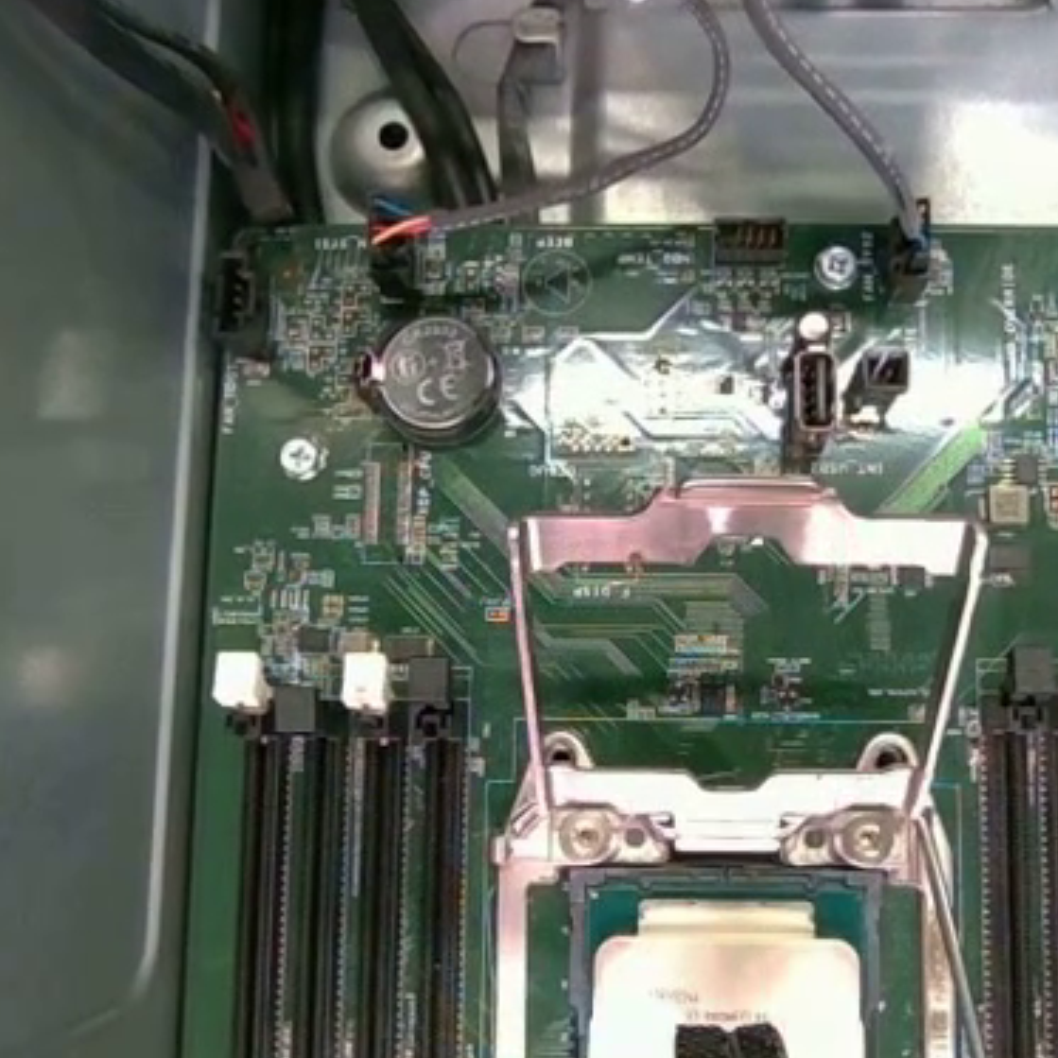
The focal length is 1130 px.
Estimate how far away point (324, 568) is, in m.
0.20
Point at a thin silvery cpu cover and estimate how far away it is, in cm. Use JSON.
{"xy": [741, 500], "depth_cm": 13.9}
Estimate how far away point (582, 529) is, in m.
0.14
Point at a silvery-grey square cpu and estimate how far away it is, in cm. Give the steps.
Pixel: (699, 945)
Opposite edges: (590, 1020), (859, 1012)
Size in pixels = √((859 − 590)² + (1020 − 1012)²) = 269 px
True size ≈ 4.3 cm
Distance from the camera = focal length × true size ÷ size in pixels = 1130 × 4.3 ÷ 269 = 18.1 cm
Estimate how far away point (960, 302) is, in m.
0.20
